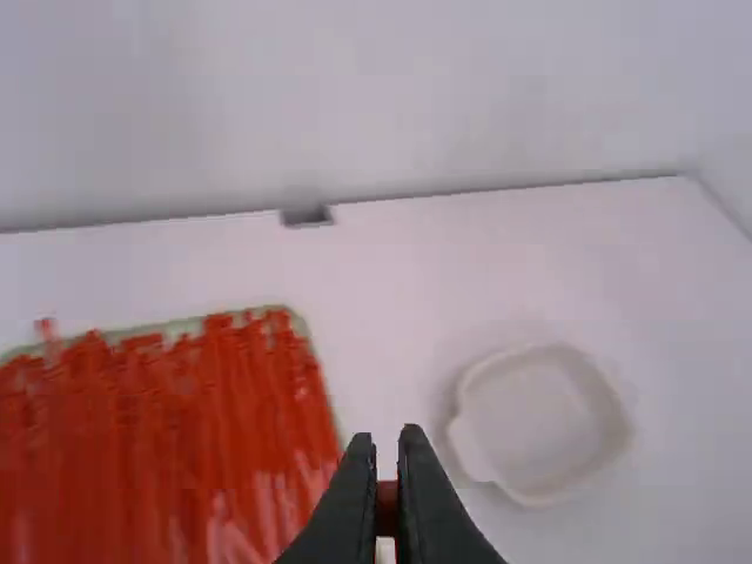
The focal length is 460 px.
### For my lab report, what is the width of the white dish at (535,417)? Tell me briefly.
The white dish at (535,417): about 14.5 centimetres.

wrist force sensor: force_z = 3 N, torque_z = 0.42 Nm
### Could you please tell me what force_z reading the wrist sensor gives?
The wrist sensor gives a force_z reading of 3 N.

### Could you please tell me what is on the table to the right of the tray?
A white dish

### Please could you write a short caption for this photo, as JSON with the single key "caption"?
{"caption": "A blurry view of many long red pieces on a pale surface"}

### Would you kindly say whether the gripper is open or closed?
The gripper looks nearly closed, with only a narrow gap between its fingertips.

